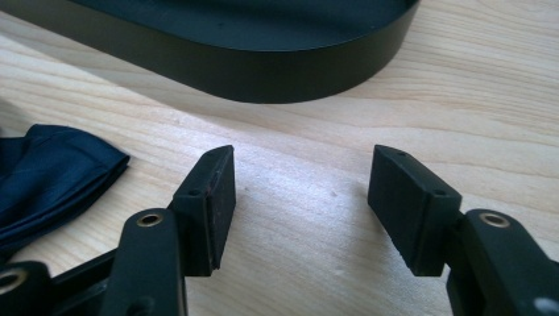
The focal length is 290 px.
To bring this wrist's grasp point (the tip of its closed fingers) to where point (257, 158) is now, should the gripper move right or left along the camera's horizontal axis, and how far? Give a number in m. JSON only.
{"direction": "left", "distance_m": 0.018}

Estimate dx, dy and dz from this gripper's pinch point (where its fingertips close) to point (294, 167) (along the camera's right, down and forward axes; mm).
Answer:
(-2, -2, 4)

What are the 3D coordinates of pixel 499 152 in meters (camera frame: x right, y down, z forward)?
(0.093, -0.002, 0.120)

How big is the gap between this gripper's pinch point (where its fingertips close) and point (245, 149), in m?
0.026

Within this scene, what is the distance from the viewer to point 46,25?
0.155 meters

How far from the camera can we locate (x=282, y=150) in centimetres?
12.0

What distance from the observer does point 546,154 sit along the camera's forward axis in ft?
0.391

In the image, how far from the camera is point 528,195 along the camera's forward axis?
0.110m

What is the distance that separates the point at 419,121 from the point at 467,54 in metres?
0.056

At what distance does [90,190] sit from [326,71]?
0.334 feet

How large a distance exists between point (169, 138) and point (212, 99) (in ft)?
0.090

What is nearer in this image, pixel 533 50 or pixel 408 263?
pixel 408 263

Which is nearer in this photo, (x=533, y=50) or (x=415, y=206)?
(x=415, y=206)

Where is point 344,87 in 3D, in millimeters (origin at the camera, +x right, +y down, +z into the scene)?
(30, -32, 132)

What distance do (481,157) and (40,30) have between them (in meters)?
0.232

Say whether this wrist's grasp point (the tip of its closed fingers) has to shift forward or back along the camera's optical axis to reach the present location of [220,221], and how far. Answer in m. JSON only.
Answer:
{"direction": "back", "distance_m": 0.036}

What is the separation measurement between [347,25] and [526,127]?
3.84 inches

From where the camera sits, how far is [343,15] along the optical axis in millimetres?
160

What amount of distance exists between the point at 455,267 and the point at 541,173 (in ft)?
0.284

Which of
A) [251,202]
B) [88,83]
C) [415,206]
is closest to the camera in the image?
[415,206]

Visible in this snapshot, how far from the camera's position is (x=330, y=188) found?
0.112 meters

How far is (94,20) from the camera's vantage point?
0.127m

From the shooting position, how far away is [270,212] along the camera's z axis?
10.7 cm

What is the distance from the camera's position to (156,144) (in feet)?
0.399

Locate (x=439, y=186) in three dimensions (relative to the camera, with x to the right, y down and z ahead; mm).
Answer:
(38, 7, 67)

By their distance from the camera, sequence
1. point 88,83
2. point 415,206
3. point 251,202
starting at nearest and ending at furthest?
1. point 415,206
2. point 251,202
3. point 88,83

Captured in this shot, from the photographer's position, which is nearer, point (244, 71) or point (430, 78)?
point (244, 71)
